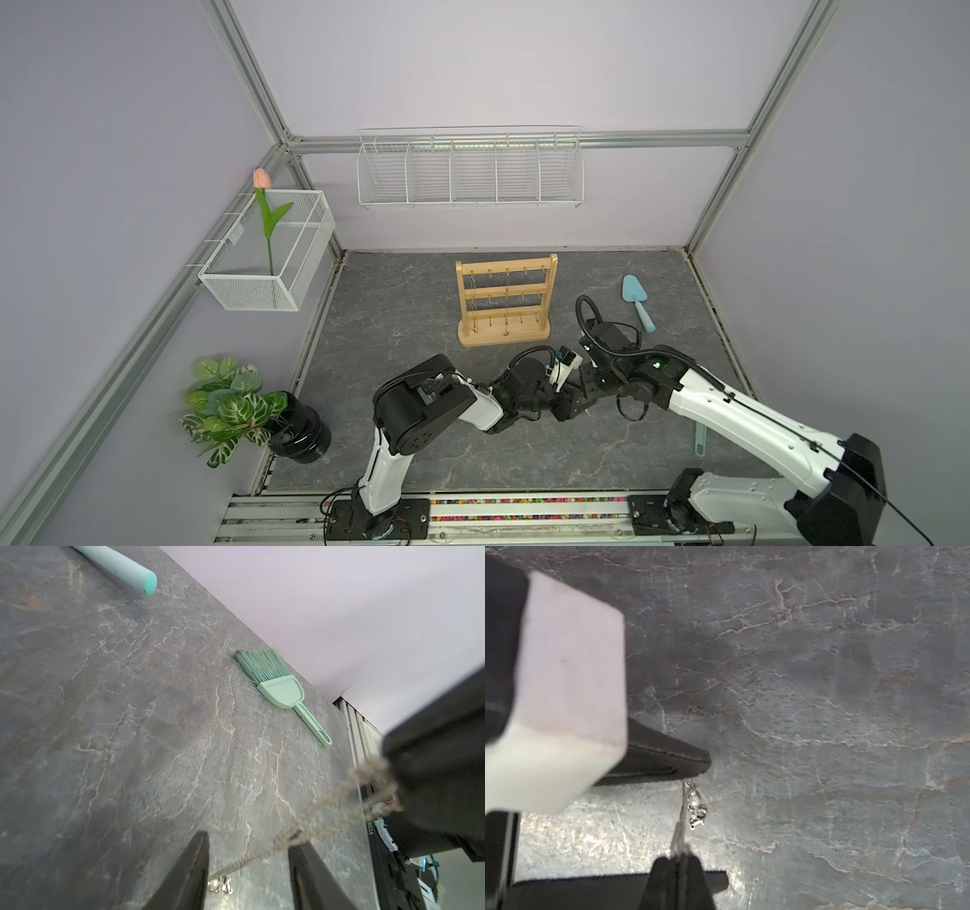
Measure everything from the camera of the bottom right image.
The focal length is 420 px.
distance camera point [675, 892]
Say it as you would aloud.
Eighty-six millimetres.
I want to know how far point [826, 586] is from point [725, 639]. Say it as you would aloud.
Sixty-one millimetres.
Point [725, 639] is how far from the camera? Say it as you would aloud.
Two hundred twenty-nine millimetres.
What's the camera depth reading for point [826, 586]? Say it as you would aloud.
Two hundred thirty-one millimetres.
